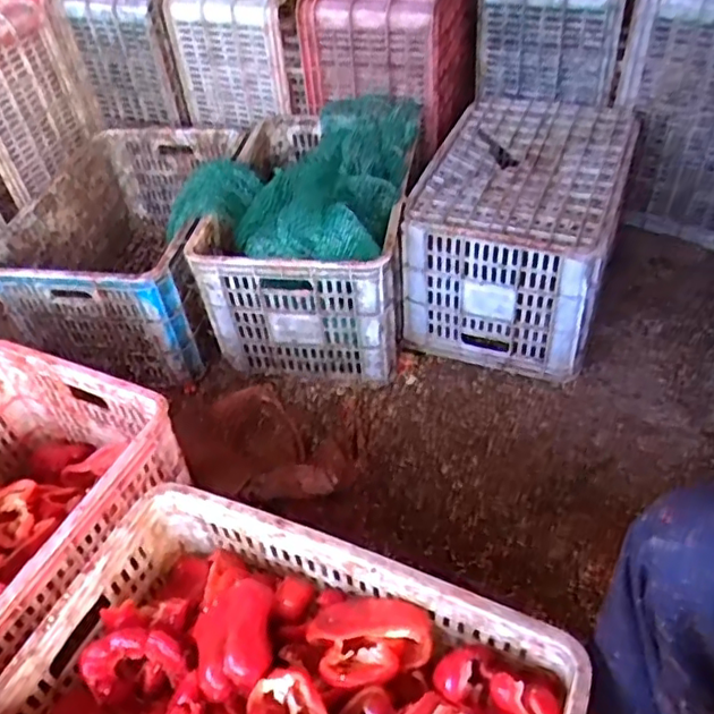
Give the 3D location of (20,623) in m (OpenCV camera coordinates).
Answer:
(-0.368, 0.293, 0.731)

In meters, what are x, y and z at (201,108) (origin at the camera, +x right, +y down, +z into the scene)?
(-0.377, -0.601, 1.611)

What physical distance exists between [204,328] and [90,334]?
0.21 m

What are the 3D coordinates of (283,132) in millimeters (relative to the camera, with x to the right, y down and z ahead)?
(-161, -497, 1471)

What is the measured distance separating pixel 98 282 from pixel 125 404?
0.31 meters

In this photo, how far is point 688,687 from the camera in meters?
0.45

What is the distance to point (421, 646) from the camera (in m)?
0.69

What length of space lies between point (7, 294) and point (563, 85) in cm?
115.8

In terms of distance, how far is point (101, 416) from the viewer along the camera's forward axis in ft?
3.21

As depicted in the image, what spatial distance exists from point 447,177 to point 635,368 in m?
0.50

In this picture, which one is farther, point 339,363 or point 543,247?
point 339,363

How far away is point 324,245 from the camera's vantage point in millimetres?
1024

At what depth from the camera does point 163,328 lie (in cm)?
118.9

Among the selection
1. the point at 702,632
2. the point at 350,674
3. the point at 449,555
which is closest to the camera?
the point at 702,632

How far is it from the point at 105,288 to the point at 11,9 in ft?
2.79

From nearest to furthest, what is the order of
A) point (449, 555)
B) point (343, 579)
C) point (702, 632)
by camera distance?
point (702, 632) → point (343, 579) → point (449, 555)

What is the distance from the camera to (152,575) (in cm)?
80.5

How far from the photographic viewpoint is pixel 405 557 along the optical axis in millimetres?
1012

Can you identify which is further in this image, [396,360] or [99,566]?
[396,360]

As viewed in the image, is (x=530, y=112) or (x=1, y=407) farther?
(x=530, y=112)

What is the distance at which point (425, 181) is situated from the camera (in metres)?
1.20

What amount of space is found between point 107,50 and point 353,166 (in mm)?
778

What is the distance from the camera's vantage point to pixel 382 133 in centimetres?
124.5
